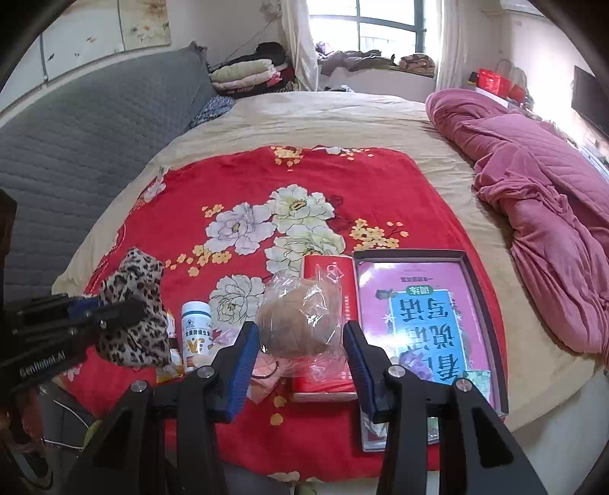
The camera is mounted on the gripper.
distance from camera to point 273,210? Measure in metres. Roughly 0.505 m
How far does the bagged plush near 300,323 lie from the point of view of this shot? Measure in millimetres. Roughly 110 mm
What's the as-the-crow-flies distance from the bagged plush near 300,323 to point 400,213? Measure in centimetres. Roughly 45.3 cm
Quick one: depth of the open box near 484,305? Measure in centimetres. Roughly 29.6 cm
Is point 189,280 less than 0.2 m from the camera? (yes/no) No
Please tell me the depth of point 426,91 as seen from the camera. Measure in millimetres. Roughly 1979 mm
